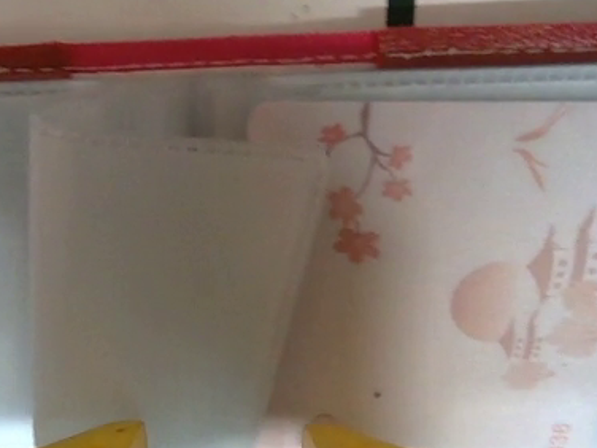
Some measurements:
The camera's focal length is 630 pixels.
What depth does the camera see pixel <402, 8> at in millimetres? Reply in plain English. The camera's distance to pixel <402, 8> comes out to 92 millimeters.
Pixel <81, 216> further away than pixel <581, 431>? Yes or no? No.
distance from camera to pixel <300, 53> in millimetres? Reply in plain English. Looking through the camera, pixel <300, 53> is about 92 millimeters away.
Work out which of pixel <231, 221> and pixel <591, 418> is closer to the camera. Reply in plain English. Of pixel <231, 221> and pixel <591, 418>, the one in front from the camera's view is pixel <231, 221>.
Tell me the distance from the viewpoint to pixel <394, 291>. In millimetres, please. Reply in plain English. Pixel <394, 291> sits 97 millimeters from the camera.
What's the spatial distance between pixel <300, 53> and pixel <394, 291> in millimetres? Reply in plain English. The vector from pixel <300, 53> to pixel <394, 291> has a length of 38 millimeters.
